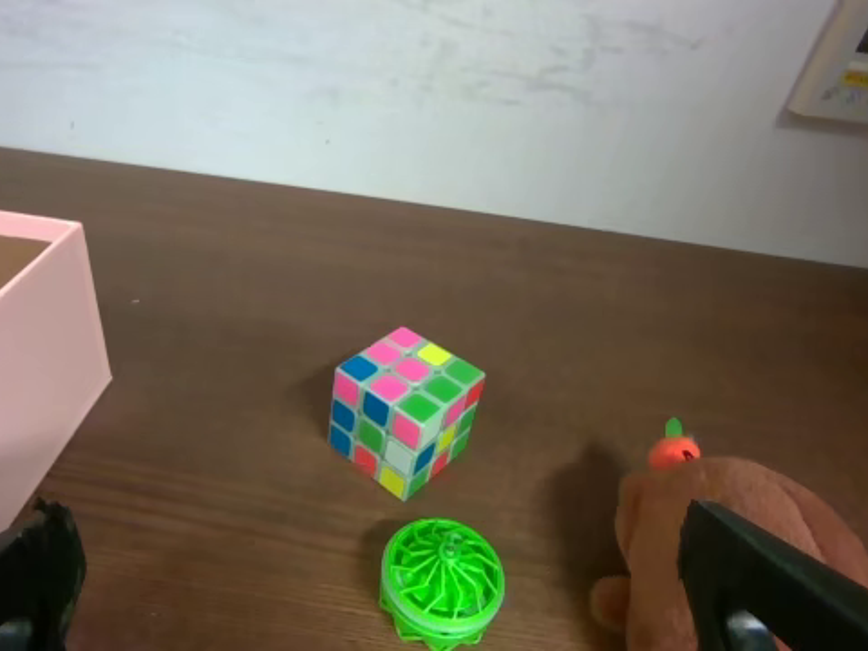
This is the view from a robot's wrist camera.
Query: How far is the colour cube located at column 409, row 389 from where the fingertips are?
[a] 9.3 cm
[b] 4.5 cm
[c] 19.3 cm
[d] 2.2 cm
Result: c
Query: How far the fingers are from the green disc located at column 440, row 597?
[a] 15.9 cm
[b] 7.7 cm
Result: a
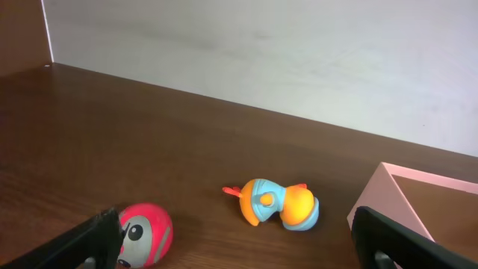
Query: How far is the orange-and-blue duck toy located at column 266, row 198 from where the fingertips are?
[a] 35.9 cm
[b] 19.4 cm
Result: b
